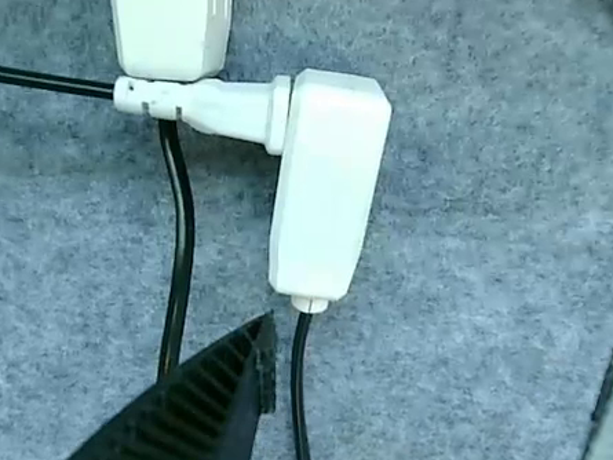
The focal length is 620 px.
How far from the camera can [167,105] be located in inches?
5.21

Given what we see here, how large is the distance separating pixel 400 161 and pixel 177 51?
0.060 m

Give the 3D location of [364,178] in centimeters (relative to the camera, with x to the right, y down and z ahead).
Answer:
(1.2, -1.1, 12.9)

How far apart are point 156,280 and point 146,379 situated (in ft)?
0.103

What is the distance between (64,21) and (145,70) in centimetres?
4.1

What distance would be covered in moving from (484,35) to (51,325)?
14.1cm

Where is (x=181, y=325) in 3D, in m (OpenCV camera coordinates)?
(-0.030, 0.023, 0.148)

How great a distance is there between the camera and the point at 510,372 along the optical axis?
168 millimetres

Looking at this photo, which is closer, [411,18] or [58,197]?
[411,18]

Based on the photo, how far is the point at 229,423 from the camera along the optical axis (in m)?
0.098

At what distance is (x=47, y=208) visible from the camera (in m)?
0.171

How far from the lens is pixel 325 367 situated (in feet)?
0.570

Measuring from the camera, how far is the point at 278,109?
127 millimetres

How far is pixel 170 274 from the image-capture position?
0.172 meters

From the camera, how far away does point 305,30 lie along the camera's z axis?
152 millimetres

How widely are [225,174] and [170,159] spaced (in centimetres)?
1.9

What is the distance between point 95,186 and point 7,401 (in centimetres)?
7.5

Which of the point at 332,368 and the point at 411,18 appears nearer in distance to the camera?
the point at 411,18

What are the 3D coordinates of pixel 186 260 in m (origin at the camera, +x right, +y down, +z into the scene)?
(-0.029, 0.007, 0.148)

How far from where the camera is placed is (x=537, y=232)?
15.7cm

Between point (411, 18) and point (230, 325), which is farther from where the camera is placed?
point (230, 325)
